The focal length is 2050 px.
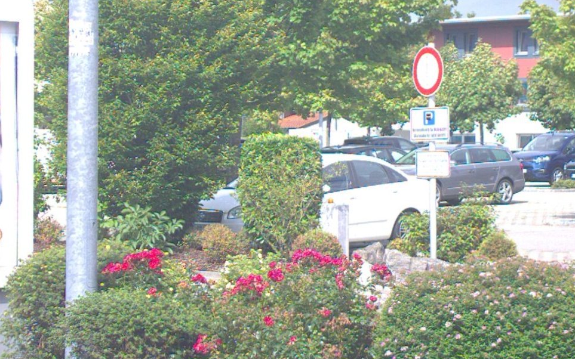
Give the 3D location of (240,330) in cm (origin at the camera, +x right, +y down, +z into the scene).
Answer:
(-27, 86, 1168)

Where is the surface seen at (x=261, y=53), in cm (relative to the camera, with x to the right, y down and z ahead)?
(-34, -164, 2679)

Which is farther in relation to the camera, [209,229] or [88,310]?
[209,229]

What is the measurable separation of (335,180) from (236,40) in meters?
2.42

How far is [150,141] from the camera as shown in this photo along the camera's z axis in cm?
2667

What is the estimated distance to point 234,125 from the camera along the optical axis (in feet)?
88.0

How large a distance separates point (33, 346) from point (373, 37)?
19.4 m

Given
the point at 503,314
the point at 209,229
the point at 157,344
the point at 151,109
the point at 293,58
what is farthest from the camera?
the point at 293,58

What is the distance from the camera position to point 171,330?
11563 millimetres

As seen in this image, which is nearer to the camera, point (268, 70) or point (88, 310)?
point (88, 310)

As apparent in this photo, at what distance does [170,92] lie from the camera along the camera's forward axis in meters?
26.4

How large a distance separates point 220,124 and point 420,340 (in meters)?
16.2

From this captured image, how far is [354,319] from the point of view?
10.9 m

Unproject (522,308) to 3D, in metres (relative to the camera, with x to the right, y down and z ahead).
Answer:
(1.18, 0.65, 10.31)

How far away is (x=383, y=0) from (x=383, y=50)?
1739 mm

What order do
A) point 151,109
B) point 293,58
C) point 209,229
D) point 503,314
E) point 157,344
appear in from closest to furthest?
point 503,314 → point 157,344 → point 151,109 → point 209,229 → point 293,58

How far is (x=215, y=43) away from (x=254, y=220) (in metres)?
3.00

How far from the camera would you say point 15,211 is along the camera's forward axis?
13747 millimetres

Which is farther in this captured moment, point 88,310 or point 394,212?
point 394,212

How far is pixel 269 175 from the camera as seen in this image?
26.2m

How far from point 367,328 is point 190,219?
53.8 ft

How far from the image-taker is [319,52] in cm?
2983

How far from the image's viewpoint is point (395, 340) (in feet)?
35.3
